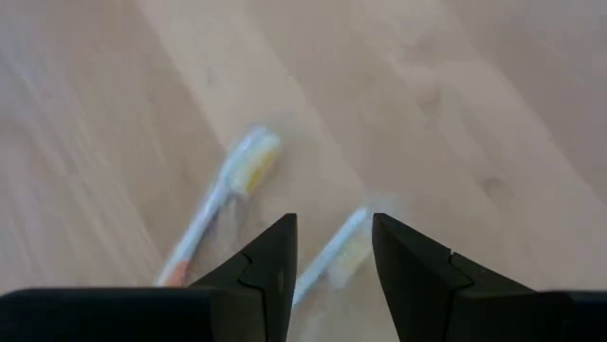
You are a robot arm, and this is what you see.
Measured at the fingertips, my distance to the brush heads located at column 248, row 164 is 5.2 centimeters.
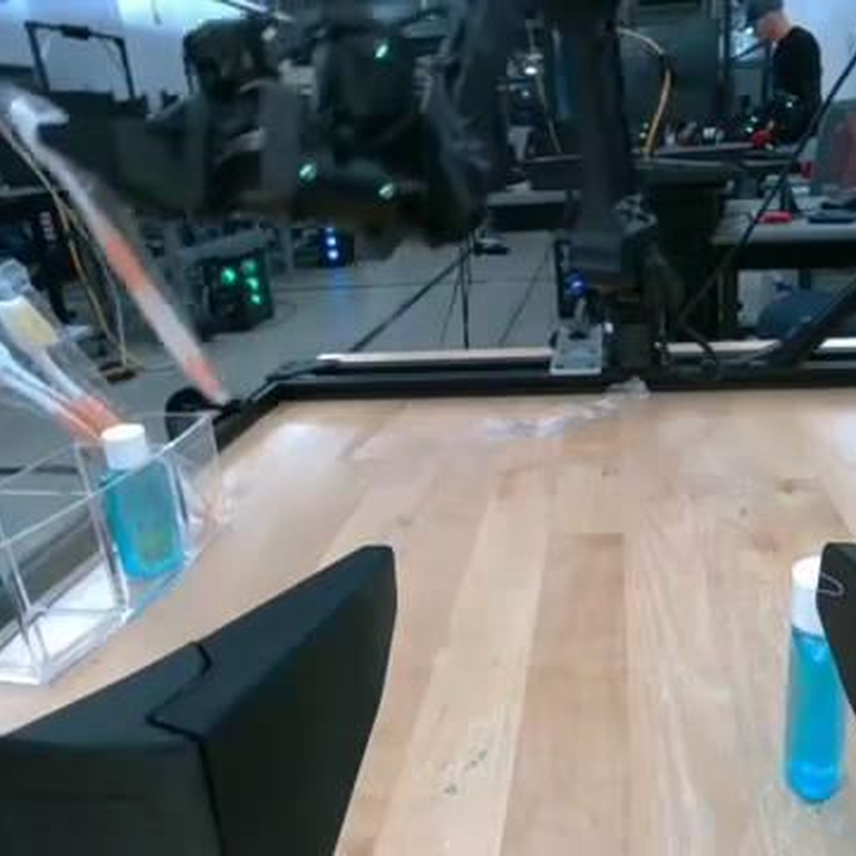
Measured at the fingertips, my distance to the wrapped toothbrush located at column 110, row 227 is 39.7 centimeters.
